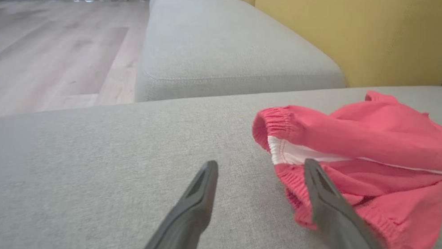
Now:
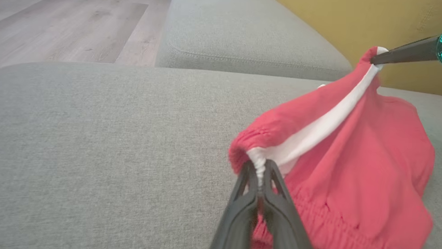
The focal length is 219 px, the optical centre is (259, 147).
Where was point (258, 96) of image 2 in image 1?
[238, 125]
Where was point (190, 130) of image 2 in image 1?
[161, 183]
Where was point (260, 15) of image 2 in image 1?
[238, 26]
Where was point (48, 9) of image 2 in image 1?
[28, 46]
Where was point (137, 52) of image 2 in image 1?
[121, 77]
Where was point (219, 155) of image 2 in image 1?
hidden
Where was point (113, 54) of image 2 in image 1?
[97, 84]
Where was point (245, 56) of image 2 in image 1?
[225, 74]
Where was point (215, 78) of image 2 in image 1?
[190, 110]
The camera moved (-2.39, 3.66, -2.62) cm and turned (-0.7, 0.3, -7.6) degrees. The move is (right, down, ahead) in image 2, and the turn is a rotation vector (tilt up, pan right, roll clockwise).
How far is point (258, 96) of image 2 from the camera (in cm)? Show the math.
Match in image 1: (238, 125)
Lens distortion: small
With the camera's turn undone = (238, 125) rotated by (0.7, -0.3, 7.6) degrees = (240, 120)
Shift in y = 120 - 96 = 24 px
Pixels from centre = 120 - 147 = -27 px
Depth = (focal length × move down - pixels from centre × move ahead) / shift = (219 × 3.66 - (-27) × (-2.62)) / 24 = (801.54 - 70.74) / 24 = 730.8 / 24 = 30.4 cm
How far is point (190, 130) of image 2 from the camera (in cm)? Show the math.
Match in image 1: (161, 183)
Lens distortion: small
With the camera's turn undone = (161, 183) rotated by (0.7, -0.3, 7.6) degrees = (156, 167)
Shift in y = 167 - 130 = 37 px
Pixels from centre = 167 - 147 = 20 px
Depth = (focal length × move down - pixels from centre × move ahead) / shift = (219 × 3.66 - 20 × (-2.62)) / 37 = (801.54 - (-52.4)) / 37 = 853.94 / 37 = 23.1 cm
